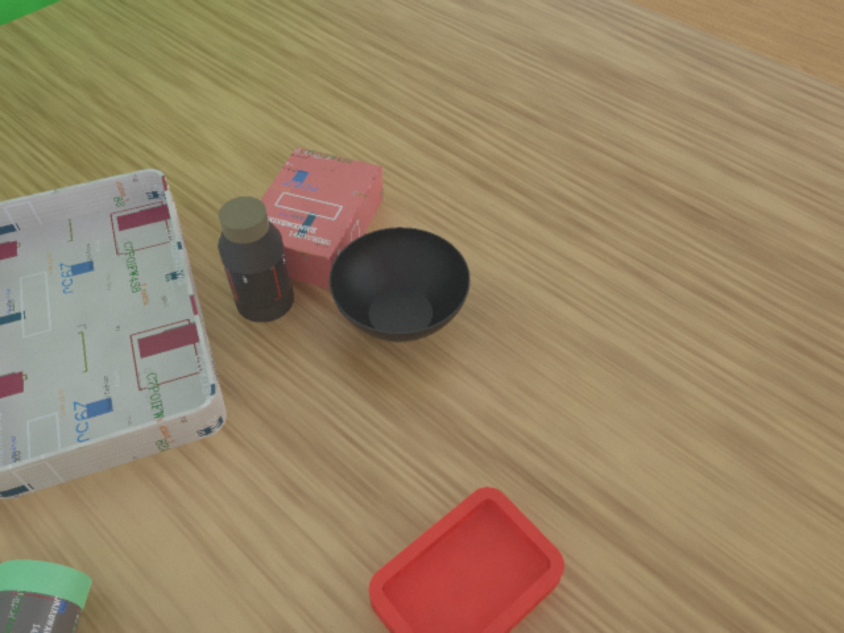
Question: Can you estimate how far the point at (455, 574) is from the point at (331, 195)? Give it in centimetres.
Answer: About 29.0 cm

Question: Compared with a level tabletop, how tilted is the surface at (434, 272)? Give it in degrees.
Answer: About 53 degrees

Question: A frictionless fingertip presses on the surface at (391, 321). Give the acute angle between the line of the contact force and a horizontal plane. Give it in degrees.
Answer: About 90 degrees

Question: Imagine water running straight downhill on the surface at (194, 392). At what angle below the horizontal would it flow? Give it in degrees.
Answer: About 0 degrees

